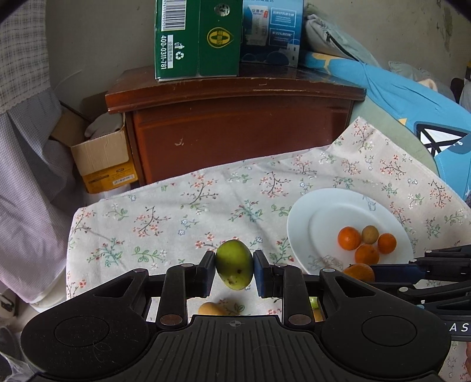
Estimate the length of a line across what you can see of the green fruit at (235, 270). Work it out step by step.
True span ≈ 3.7 cm
Edge pixels: (229, 240), (240, 290)
Span in the image = √((240 − 229)² + (290 − 240)²) = 51 px
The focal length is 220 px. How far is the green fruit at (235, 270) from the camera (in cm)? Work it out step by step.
Distance = focal length × true span / span in the image = 220 × 3.7 / 51 = 16.0 cm
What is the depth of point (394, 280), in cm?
15.0
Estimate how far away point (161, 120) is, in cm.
28.8
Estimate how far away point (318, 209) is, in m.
0.320
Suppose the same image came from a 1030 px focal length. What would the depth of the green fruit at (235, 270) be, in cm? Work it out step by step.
Distance = focal length × true span / span in the image = 1030 × 3.7 / 51 = 74.7 cm
